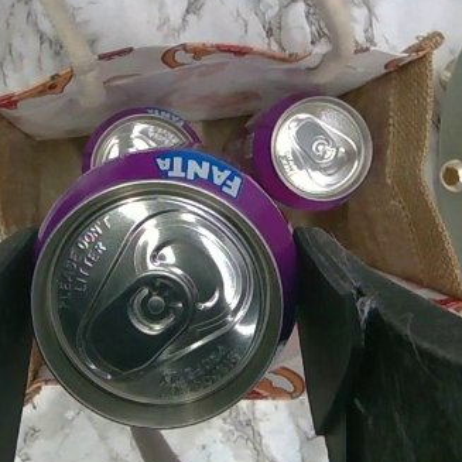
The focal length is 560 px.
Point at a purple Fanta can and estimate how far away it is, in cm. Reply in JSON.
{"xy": [166, 277], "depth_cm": 11.8}
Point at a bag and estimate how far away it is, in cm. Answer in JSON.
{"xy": [212, 84], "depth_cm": 29.0}
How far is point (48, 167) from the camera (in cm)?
37.9
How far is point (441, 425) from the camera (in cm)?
6.3
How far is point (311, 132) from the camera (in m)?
0.286
